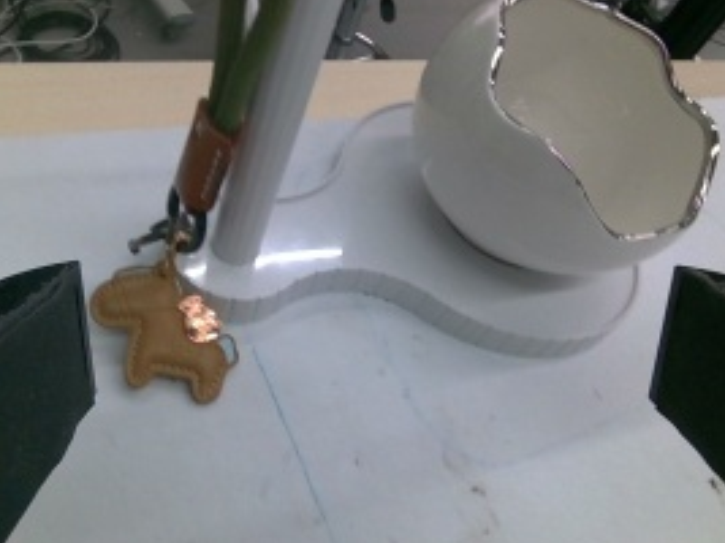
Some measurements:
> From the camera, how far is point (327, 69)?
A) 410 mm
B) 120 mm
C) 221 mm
A
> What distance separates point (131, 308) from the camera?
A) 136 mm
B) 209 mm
B
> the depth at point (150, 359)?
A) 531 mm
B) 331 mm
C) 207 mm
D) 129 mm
C
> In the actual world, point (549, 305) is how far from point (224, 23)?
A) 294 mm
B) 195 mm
B
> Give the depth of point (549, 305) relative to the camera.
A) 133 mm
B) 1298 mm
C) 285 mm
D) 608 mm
C
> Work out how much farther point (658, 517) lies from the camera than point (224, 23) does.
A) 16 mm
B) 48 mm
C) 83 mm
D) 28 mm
C
